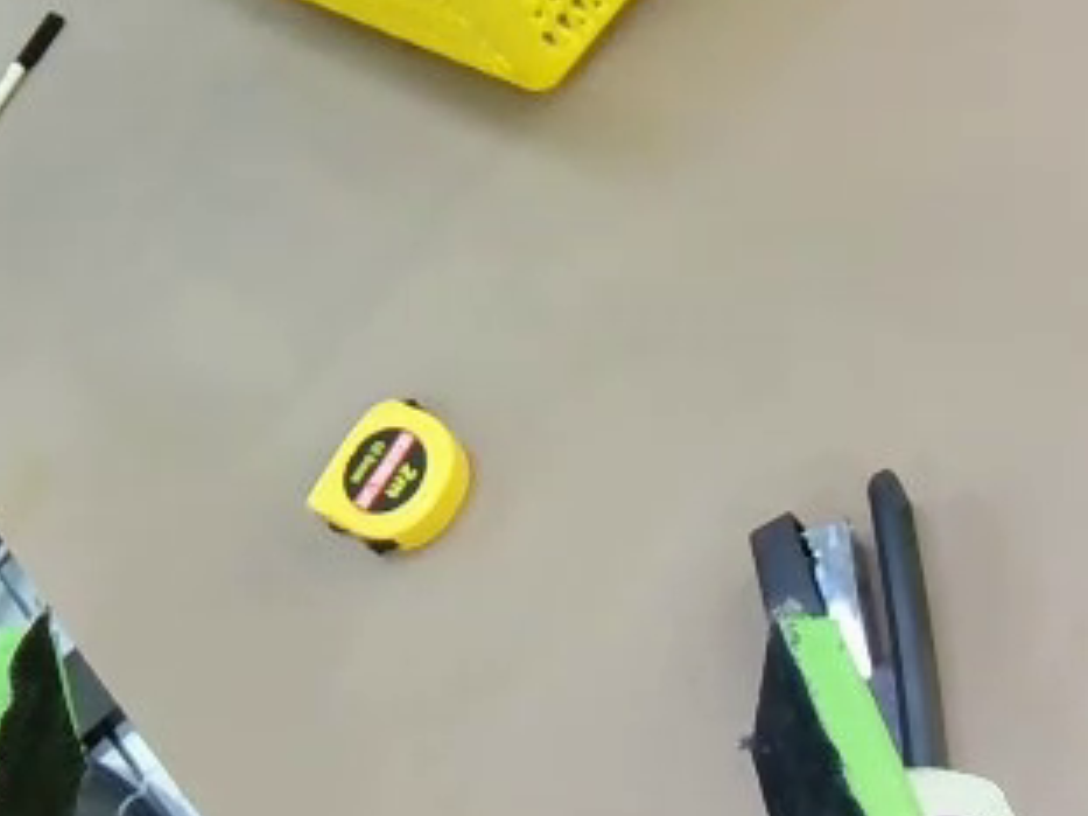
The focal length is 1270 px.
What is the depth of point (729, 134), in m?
0.555
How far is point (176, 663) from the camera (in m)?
0.548
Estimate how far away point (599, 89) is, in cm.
61.2
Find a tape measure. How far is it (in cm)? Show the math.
Location: (393, 485)
Edge pixels: (361, 536), (439, 420)
Apparent span = sqrt((439 - 361)**2 + (536 - 420)**2) = 140 px
Actual span ~ 5.8 cm
Distance = focal length * actual span / apparent span = 1270 * 5.8 / 140 = 52.6 cm
